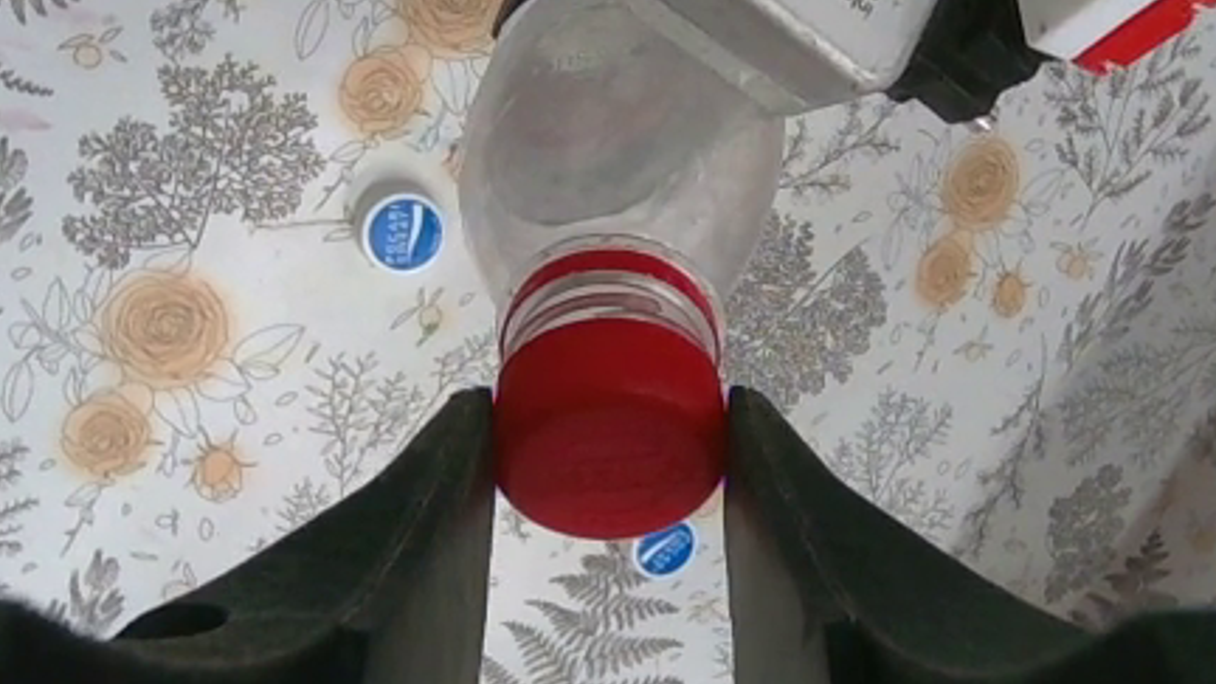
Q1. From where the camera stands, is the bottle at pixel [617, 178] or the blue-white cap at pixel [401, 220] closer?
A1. the bottle

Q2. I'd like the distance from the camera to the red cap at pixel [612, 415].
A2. roughly 13.5 cm

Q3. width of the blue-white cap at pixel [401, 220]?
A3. roughly 2.8 cm

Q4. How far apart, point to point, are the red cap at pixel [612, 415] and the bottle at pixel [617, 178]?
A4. roughly 5.2 cm

